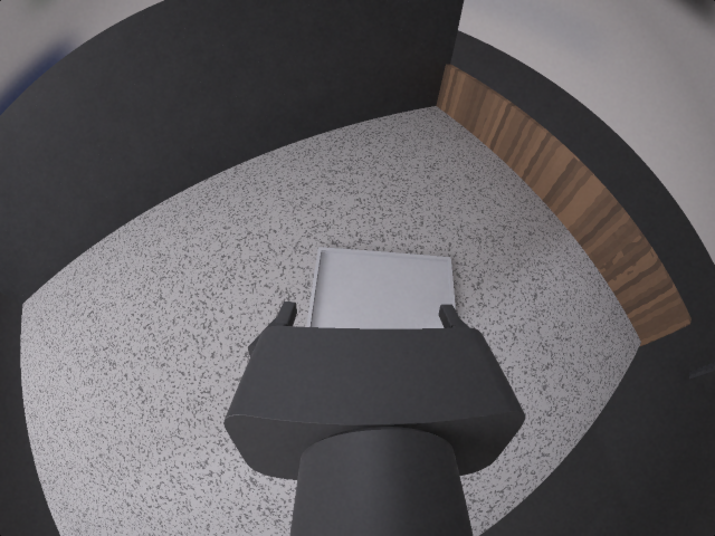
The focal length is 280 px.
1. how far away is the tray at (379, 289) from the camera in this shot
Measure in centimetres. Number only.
48.6
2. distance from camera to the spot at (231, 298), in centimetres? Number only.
47.2
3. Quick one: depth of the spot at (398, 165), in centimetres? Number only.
64.2
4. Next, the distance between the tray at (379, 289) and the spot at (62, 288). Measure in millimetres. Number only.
863
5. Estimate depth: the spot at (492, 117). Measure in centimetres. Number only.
63.5
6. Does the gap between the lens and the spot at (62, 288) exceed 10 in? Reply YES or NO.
YES
